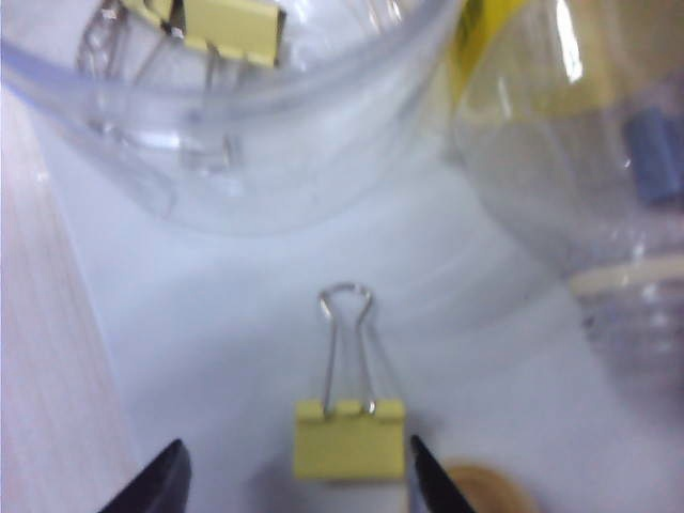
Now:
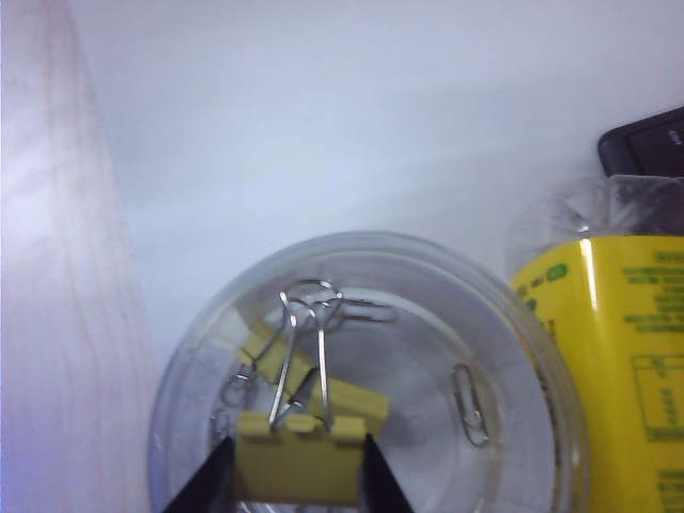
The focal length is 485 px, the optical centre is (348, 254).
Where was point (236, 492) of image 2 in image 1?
on the gripper
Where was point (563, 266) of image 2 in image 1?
out of view
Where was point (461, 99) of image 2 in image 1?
out of view
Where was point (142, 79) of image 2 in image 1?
out of view
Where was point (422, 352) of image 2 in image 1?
out of view
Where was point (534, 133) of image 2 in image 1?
out of view
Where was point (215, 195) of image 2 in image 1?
out of view
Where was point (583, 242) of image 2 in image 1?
out of view
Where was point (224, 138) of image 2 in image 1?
out of view
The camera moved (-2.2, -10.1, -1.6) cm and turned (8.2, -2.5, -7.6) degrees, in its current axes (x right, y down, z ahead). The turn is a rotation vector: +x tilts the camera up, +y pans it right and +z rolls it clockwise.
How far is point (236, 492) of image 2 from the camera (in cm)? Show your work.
Same point in image 1: it moves with the camera, so can't triangulate
Estimated depth ~ 9.2 cm
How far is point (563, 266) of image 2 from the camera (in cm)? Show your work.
Same point in image 1: out of view, so can't triangulate
Estimated depth ~ 14.5 cm
